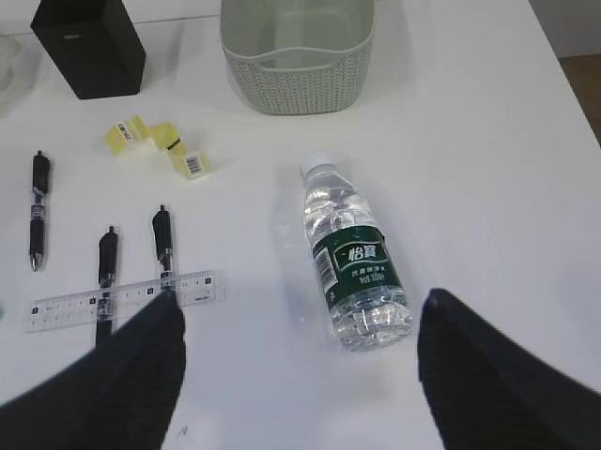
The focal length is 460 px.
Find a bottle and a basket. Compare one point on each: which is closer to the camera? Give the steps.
Bottle: pixel (366, 300), depth: about 32.9 cm
Basket: pixel (297, 53), depth: about 42.3 cm
Depths: 32.9 < 42.3
Closer: bottle
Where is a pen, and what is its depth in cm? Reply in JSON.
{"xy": [40, 161], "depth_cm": 49.0}
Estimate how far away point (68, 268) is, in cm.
42.9
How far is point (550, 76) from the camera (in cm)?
49.8
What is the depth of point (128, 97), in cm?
54.4
